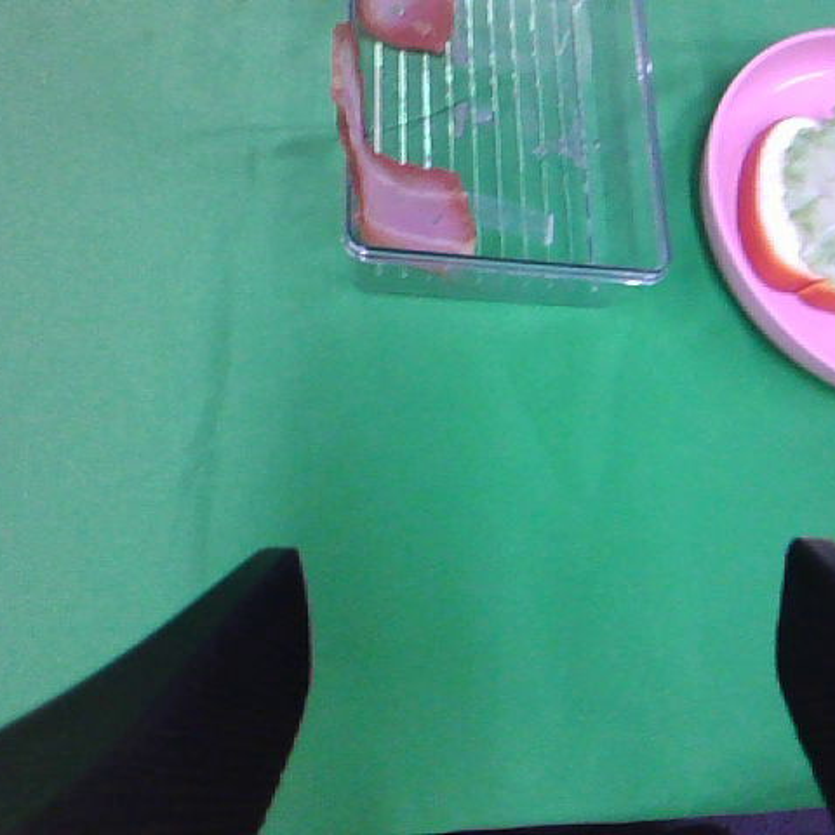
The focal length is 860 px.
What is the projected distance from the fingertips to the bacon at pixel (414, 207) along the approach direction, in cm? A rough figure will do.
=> 28
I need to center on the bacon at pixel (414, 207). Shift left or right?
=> left
